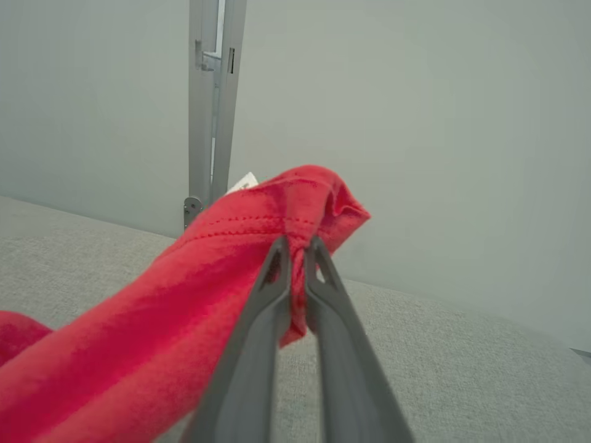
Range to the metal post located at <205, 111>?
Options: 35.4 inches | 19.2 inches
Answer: 19.2 inches
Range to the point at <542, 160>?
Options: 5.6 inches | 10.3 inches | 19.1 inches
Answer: 19.1 inches
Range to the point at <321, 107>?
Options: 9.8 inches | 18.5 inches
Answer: 18.5 inches
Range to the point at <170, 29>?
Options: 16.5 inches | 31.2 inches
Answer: 16.5 inches
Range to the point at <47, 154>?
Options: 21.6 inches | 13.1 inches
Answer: 21.6 inches
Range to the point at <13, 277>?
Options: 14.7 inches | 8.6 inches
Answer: 8.6 inches
